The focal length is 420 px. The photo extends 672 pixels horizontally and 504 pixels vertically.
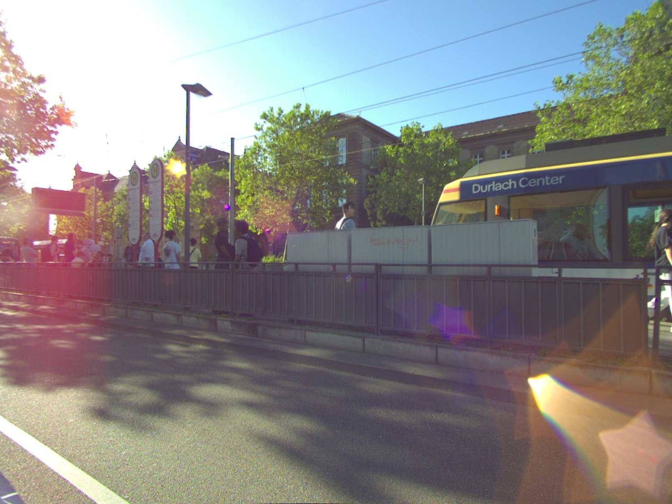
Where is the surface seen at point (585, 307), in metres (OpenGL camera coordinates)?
(2.49, -0.54, -4.40)

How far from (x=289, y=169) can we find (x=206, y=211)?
20138 mm

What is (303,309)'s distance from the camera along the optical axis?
628 centimetres

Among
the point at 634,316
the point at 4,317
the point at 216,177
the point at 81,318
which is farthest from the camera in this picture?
the point at 216,177

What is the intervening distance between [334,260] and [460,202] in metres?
3.92

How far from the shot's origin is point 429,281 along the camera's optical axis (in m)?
5.25

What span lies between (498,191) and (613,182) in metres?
1.81

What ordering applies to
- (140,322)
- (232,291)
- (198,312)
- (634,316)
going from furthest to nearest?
(140,322) > (198,312) > (232,291) > (634,316)

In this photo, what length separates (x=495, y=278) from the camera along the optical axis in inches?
188

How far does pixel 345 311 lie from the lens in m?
5.96

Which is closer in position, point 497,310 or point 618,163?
point 497,310

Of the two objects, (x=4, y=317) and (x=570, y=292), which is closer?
(x=570, y=292)

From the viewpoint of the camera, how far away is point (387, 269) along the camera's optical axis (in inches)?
225

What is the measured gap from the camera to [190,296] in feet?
25.6

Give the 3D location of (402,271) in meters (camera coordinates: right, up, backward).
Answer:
(0.85, -0.24, -5.56)

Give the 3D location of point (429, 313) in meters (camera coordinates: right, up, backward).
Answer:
(1.12, -0.73, -5.21)

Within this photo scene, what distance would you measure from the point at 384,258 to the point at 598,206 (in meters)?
4.29

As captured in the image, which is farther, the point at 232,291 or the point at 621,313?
the point at 232,291

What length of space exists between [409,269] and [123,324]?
20.0ft

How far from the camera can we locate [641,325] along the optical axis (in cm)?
410

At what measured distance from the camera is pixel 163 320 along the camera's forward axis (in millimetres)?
8082

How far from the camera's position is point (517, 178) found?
27.0 feet

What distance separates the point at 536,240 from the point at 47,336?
837 cm
